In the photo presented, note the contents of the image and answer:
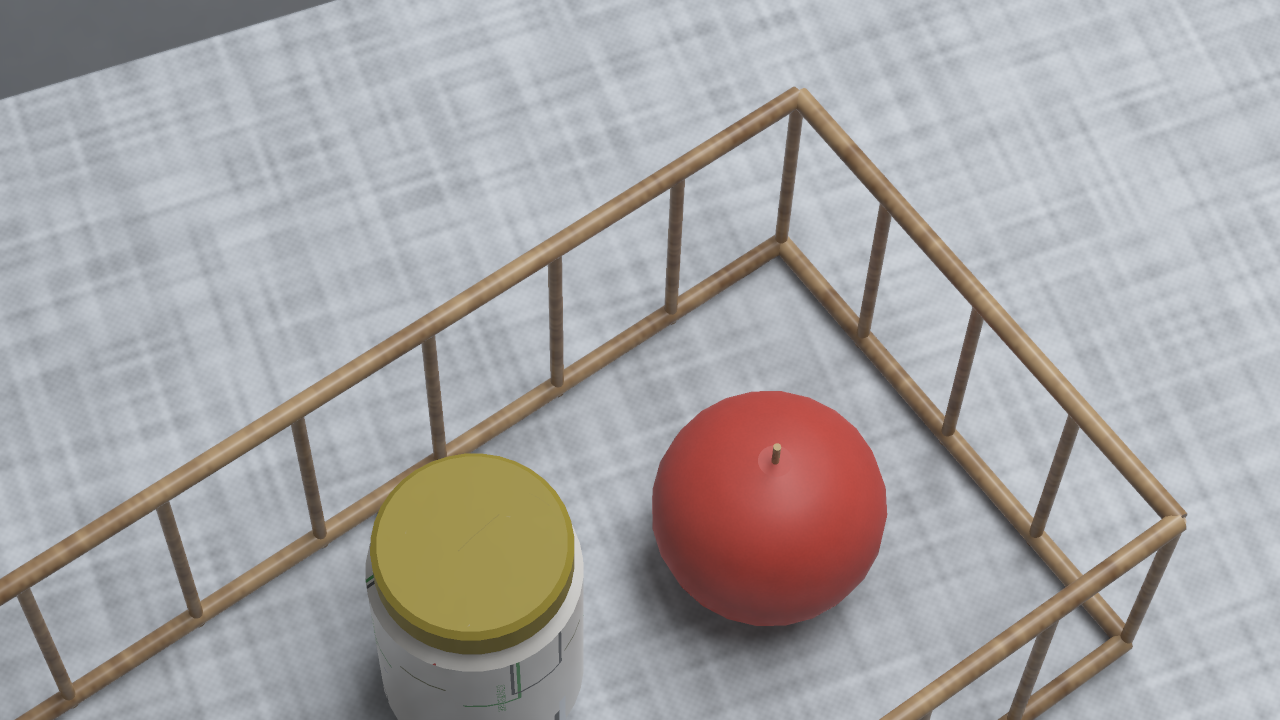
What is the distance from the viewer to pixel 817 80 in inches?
41.37

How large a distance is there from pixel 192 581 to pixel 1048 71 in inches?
14.61

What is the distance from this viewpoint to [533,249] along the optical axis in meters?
0.897

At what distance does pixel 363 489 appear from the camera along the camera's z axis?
97.1 centimetres

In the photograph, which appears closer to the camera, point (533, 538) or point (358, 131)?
point (533, 538)

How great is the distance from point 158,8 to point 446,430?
691 mm

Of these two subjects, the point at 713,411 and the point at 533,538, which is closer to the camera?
the point at 533,538

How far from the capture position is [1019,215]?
102.5 centimetres

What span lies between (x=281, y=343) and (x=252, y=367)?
0.53 inches

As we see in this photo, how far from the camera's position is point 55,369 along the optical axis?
99.0cm

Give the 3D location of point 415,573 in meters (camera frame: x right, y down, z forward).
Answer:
(-0.066, 0.063, 0.843)

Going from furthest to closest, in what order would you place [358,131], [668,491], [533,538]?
1. [358,131]
2. [668,491]
3. [533,538]

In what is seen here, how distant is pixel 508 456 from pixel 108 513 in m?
0.170

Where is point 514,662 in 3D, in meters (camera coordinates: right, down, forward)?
(-0.037, 0.090, 0.852)

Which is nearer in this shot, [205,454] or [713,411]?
[205,454]

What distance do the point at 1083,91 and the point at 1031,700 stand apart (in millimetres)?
244

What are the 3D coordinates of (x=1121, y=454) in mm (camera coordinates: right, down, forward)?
(146, 29, 867)

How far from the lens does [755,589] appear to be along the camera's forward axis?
0.902 m

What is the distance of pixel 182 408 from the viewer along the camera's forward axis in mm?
984

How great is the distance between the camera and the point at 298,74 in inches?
41.26

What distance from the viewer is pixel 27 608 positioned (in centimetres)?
85.7

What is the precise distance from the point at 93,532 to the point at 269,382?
151 mm

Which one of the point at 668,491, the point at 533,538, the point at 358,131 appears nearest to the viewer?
the point at 533,538
